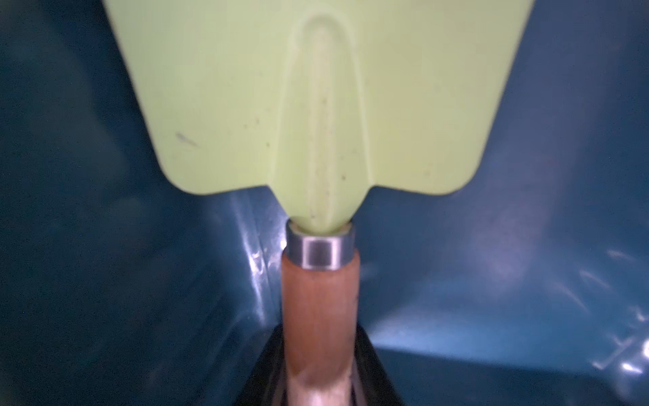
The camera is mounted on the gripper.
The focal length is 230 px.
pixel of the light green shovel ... column 316, row 105
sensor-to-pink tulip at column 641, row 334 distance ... Not in this picture.
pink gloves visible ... NO.
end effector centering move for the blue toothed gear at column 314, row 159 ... Not in frame.
